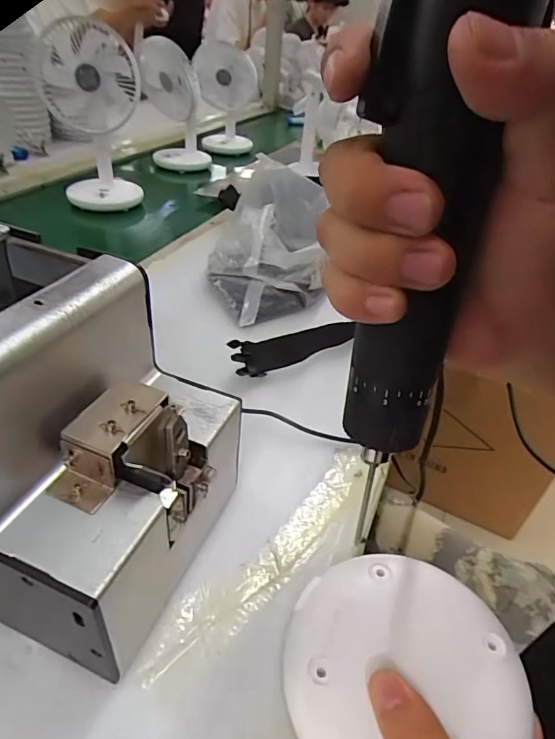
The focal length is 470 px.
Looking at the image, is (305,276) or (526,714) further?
(305,276)

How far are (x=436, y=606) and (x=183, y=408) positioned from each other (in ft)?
0.528

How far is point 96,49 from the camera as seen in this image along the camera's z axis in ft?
2.101

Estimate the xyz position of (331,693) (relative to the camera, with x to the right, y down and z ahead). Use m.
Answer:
(0.023, 0.139, 0.201)

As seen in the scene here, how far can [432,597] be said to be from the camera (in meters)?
0.234

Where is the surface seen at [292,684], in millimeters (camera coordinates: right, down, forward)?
(7, 139, 205)

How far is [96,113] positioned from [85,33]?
9.4 centimetres

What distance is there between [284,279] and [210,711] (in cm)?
35.3

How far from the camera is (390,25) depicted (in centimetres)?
12.9

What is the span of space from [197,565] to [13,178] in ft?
2.686

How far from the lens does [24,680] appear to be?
0.212m

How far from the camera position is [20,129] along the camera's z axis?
0.892 m

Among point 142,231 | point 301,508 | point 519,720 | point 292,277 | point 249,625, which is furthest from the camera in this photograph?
point 142,231

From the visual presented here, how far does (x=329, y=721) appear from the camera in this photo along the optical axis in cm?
19.5

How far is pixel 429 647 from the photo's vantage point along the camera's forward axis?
0.215 m

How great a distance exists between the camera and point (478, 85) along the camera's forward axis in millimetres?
116

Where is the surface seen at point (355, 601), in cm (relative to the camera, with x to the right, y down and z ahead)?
(3.9, 11.5, 23.1)

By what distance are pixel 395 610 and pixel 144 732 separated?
0.124 metres

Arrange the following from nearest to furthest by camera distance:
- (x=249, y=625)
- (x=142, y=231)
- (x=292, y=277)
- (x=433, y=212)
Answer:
(x=433, y=212) < (x=249, y=625) < (x=292, y=277) < (x=142, y=231)

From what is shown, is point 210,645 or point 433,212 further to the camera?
point 210,645

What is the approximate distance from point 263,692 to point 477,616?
0.355 ft

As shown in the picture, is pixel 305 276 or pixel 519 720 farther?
pixel 305 276

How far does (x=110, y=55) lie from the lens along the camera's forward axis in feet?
2.108
